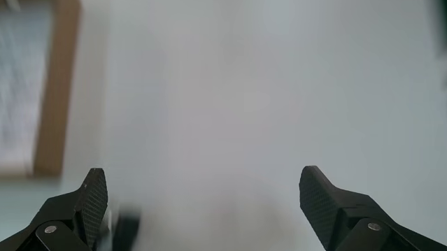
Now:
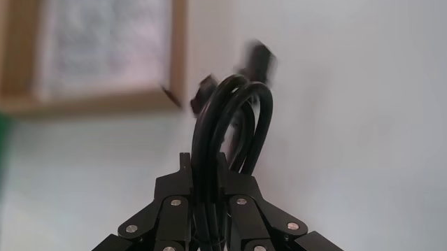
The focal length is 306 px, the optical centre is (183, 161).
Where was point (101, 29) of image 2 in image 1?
[0, 107]
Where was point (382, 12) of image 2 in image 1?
[221, 112]
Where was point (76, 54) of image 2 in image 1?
out of view
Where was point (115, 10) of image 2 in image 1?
[13, 92]
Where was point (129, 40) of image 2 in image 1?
[22, 120]
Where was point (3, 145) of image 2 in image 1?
out of view
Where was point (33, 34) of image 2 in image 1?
out of view
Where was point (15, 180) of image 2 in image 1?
out of view
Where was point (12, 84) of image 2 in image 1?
out of view
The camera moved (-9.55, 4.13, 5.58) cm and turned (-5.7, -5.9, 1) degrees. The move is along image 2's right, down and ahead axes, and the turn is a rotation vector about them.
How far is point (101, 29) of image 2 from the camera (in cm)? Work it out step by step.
Match in image 1: (0, 107)
Lens distortion: small
With the camera's turn undone = (0, 107) rotated by (5.7, 5.9, -1) degrees = (36, 82)
Parallax in x = 36 - 101 = -65 px
Pixels from centre = 36 - 183 = -147 px
Depth = (focal length · move right - pixels from centre · move ahead) / parallax = (306 · (-9.55) - (-147) · 5.58) / (-65) = (-2922.3 - (-820.26)) / (-65) = -2102.04 / (-65) = 32.3 cm
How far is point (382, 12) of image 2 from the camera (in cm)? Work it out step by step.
Match in image 1: (221, 112)
Lens distortion: small
With the camera's turn undone = (221, 112) rotated by (5.7, 5.9, -1) degrees = (254, 78)
Parallax in x = 254 - 382 = -128 px
Pixels from centre = 254 - 183 = 71 px
Depth = (focal length · move right - pixels from centre · move ahead) / parallax = (306 · (-9.55) - 71 · 5.58) / (-128) = (-2922.3 - 396.18) / (-128) = -3318.48 / (-128) = 25.9 cm
